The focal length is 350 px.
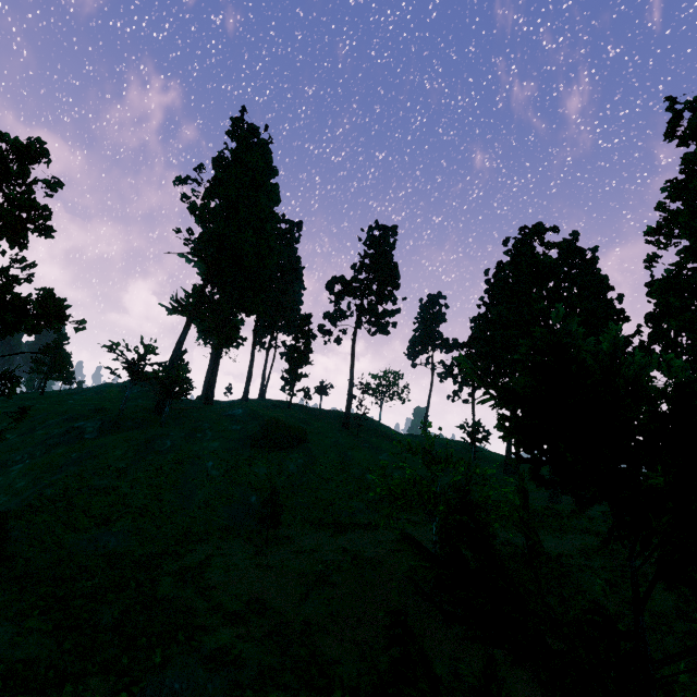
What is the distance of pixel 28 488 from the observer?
28.8 metres

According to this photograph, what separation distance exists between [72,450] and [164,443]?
328 inches

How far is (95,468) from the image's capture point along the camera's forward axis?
31.0 meters

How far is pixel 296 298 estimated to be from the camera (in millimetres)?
65062

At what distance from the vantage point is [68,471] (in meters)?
30.3

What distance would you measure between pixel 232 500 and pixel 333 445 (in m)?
15.2

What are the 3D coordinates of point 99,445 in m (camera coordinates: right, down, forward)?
(-24.55, 9.61, 34.38)

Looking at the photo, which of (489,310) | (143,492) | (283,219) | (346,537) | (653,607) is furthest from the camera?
(283,219)

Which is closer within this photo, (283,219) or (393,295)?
(393,295)

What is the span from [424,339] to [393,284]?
20.7m

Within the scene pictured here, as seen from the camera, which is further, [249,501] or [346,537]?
[249,501]

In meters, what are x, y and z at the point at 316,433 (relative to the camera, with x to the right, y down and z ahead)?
(-4.10, 10.90, 44.44)

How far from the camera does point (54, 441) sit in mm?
35406

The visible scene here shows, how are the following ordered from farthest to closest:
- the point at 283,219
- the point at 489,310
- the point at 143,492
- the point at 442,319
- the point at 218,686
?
the point at 442,319
the point at 283,219
the point at 489,310
the point at 143,492
the point at 218,686

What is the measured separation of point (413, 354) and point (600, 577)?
5579cm

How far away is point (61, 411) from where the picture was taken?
1773 inches

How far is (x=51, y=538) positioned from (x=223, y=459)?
46.1 ft

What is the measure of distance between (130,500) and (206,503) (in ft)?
18.5

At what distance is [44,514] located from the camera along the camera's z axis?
76.9 feet

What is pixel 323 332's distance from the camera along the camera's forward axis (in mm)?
55594

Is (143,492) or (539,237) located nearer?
(143,492)

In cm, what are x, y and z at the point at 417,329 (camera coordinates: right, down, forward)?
(1462, -403, 7369)

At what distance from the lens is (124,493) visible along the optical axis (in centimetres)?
2753
